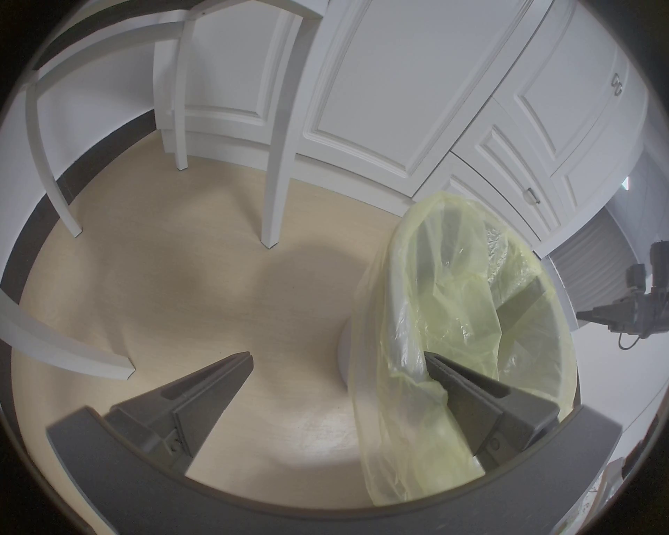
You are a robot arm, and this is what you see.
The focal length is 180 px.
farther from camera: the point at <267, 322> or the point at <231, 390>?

point at <267, 322>

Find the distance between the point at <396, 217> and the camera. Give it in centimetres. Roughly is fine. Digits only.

58

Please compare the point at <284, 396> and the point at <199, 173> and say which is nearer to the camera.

point at <284, 396>

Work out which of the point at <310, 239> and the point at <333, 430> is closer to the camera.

point at <333, 430>

